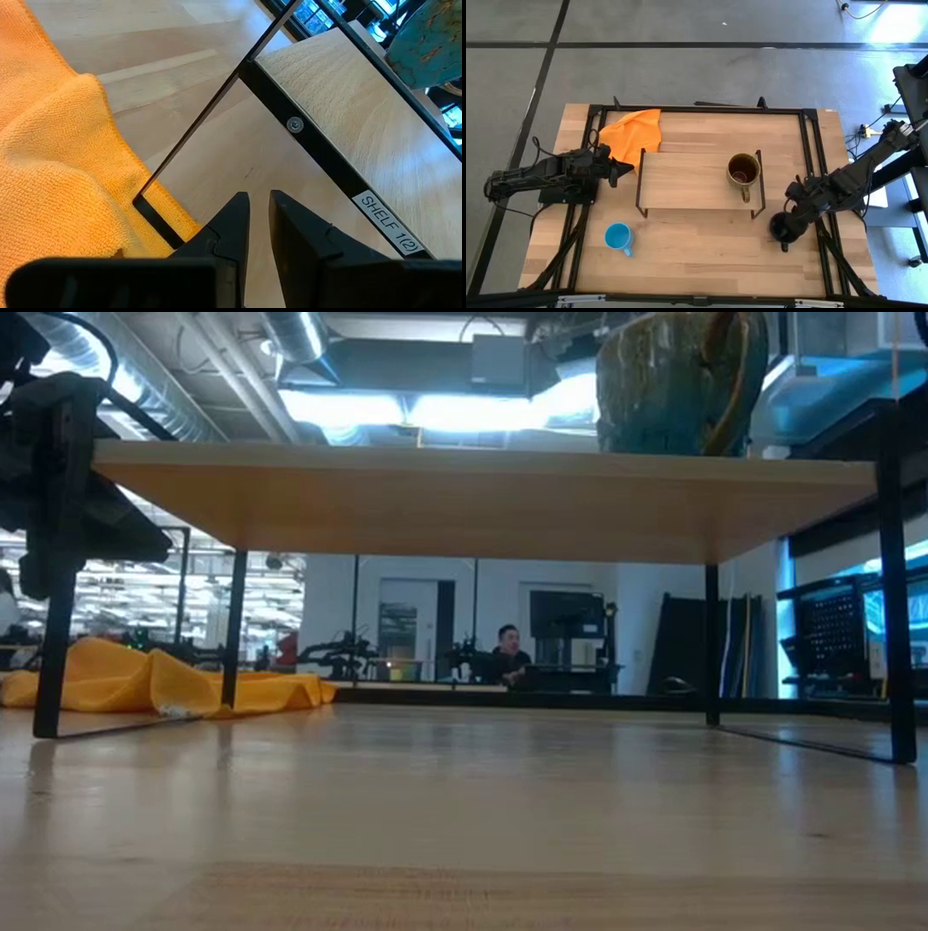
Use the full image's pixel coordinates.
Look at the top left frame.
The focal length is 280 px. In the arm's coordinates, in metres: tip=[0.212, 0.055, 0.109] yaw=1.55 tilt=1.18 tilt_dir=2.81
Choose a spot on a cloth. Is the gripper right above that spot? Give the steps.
Cloth: at (28, 163)
Going straight down, the gripper lands at: (132, 284)
Gap right in the image ≈ -0.086 m
Gap up in the image ≈ 0.050 m
Image right, in the arm's axes = (cos(yaw), sin(yaw)) = (cos(1.55), sin(1.55)) = (0.021, 1.000)
Image up, in the arm's axes = (-sin(yaw), cos(yaw)) = (-1.000, 0.021)
Move = gap right · image right + gap up · image up = -0.086 · (0.021, 1.000) + 0.050 · (-1.000, 0.021) = (-0.052, -0.085) m
New position = tip + move = (0.212, 0.055) + (-0.052, -0.085) = (0.160, -0.030) m
Length of the move = √((-0.052)² + (-0.085)²) = 0.100 m
Lined up (within 0.02 m)? 0.100 ≥ 0.02, so no
